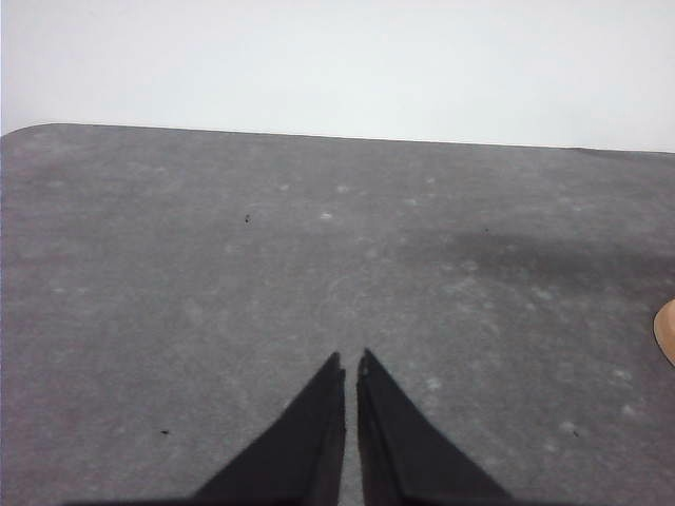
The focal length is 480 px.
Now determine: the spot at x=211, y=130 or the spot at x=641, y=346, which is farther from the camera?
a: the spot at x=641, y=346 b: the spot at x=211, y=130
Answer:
b
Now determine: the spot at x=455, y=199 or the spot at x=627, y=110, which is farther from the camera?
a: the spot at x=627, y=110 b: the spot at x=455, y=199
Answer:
a
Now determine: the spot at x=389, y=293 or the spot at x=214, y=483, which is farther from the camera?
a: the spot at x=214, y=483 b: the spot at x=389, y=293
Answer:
b
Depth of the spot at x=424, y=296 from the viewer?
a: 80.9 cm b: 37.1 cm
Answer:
b
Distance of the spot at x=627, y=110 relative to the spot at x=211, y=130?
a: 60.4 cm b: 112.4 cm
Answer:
a
